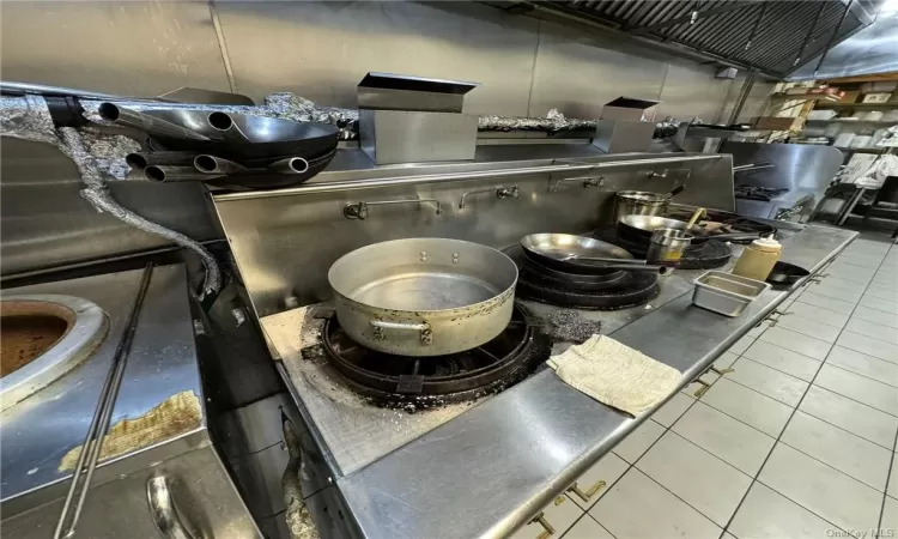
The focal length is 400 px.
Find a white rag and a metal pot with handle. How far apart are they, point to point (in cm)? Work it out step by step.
White rag: pixel (616, 374), depth: about 72.5 cm
Metal pot with handle: pixel (424, 295), depth: about 88.7 cm
Offset across the image: about 38.3 cm
Depth offset = 88.7 - 72.5 = 16.2 cm
Distance = sqrt(offset across the image^2 + depth offset^2) = sqrt(38.3^2 + 16.2^2) = 41.6 cm
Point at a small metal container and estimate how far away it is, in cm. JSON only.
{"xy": [726, 292], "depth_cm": 90.8}
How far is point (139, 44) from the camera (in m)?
0.858
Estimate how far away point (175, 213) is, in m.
0.950
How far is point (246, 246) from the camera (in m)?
0.817
